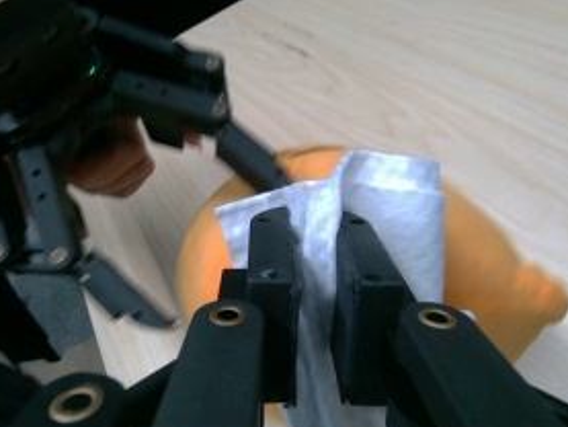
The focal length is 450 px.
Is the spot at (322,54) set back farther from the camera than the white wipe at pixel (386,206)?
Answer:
yes
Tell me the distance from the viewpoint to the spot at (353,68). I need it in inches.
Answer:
~15.1 in
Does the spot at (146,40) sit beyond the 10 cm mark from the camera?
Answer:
yes
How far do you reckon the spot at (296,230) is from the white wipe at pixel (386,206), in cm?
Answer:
~2.6 cm
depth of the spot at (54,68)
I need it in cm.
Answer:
~17.1 cm
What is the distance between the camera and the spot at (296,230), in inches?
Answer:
~4.0 in
